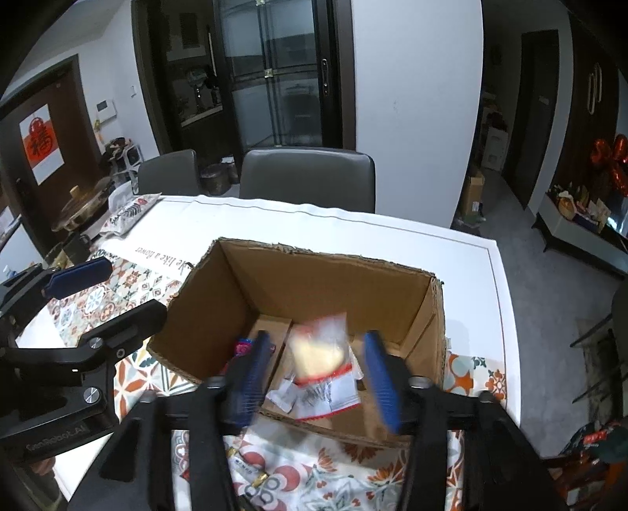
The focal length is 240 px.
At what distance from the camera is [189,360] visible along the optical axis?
0.221 metres

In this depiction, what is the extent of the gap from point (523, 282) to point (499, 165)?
6.953 ft

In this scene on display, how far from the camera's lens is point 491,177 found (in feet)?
7.509

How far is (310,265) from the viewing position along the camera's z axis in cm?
23.6

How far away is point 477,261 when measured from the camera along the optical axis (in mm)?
410

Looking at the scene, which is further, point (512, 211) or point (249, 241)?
point (512, 211)

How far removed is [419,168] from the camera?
3.612 feet

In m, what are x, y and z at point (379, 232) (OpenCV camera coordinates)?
(0.128, -0.079, 0.485)

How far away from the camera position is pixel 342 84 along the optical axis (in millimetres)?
899

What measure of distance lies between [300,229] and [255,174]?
0.810 ft

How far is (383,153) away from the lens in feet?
3.654

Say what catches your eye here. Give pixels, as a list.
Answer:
- red packet (241, 347)

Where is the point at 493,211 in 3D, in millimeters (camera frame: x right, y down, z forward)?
(1642, -553, 1783)

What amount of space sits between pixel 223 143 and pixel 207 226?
2163 mm

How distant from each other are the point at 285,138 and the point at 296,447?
1510mm

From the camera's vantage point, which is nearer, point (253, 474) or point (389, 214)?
point (253, 474)

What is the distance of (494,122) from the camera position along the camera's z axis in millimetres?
2084

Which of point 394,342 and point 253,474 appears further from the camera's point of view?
point 394,342
